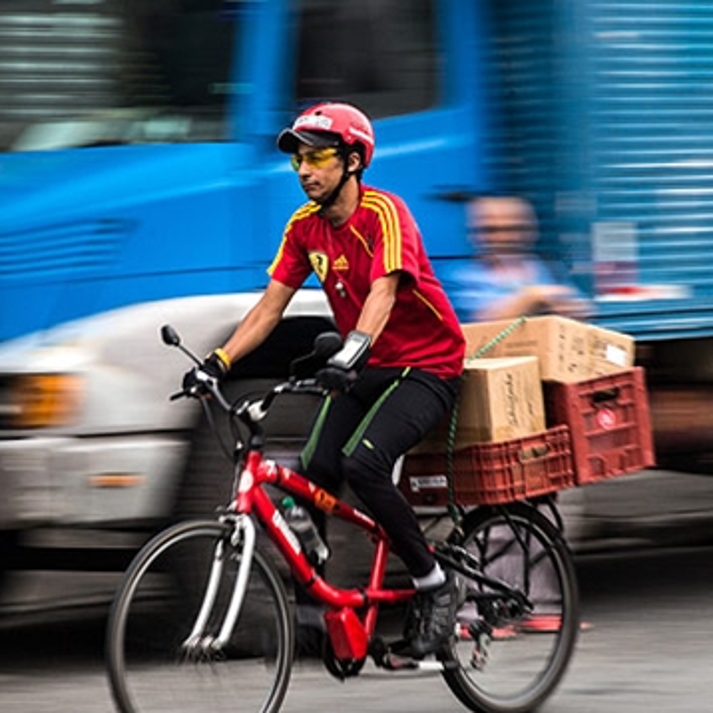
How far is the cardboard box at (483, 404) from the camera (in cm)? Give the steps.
Edge pixels: (413, 449), (546, 428)
Physical size ≈ 39.4 cm
Size in pixels = √((546 − 413)² + (449 − 428)²) = 135 px
Focal length ≈ 4550 px
Distance = focal length × physical size / size in pixels = 4550 × 39.4 / 135 = 1327.9 cm
